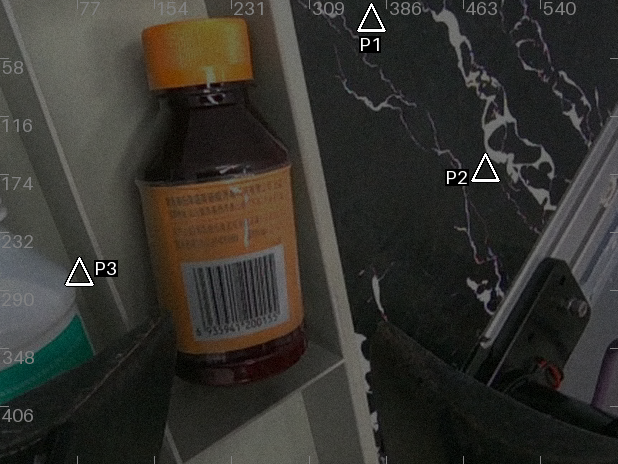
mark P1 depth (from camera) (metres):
0.220
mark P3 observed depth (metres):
0.158
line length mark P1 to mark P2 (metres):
0.103
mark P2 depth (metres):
0.284
